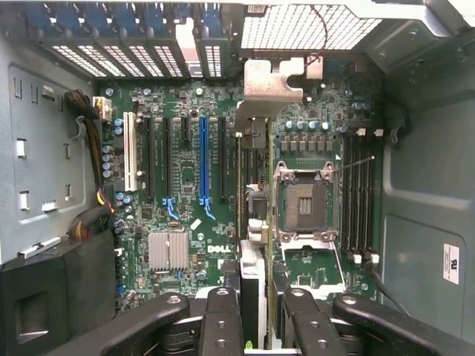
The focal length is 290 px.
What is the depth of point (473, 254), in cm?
21.6
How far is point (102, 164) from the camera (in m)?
0.324
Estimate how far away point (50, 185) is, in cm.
24.4
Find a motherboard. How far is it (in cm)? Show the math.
Location: (177, 165)
Edge pixels: (113, 192), (380, 180)
Size in pixels = sqrt((380 - 113)^2 + (192 - 180)^2) = 267 px
Physical size ≈ 30.7 cm
Distance from the camera = focal length * physical size / size in pixels = 290 * 30.7 / 267 = 33.3 cm
